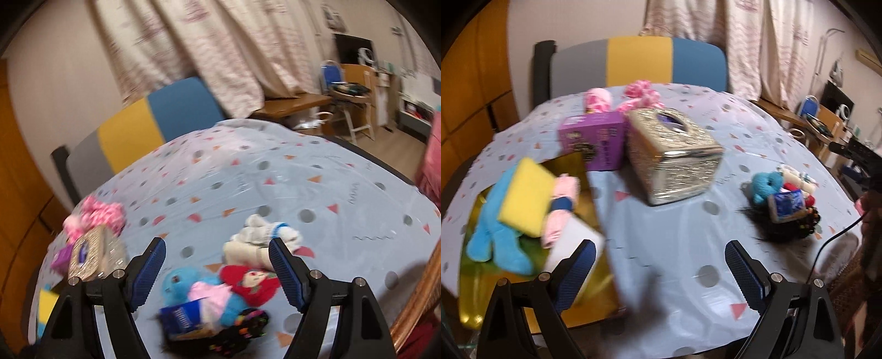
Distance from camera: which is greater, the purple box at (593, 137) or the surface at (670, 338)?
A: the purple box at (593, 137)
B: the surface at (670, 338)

A

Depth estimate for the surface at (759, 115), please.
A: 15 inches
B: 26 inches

B

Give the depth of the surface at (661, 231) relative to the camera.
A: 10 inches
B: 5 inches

A

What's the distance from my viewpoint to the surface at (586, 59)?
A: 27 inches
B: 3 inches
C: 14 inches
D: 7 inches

A

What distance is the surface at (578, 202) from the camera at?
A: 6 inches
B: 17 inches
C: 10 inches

C

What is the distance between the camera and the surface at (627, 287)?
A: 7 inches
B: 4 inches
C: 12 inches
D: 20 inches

A

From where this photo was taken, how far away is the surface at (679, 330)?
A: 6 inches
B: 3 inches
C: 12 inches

A

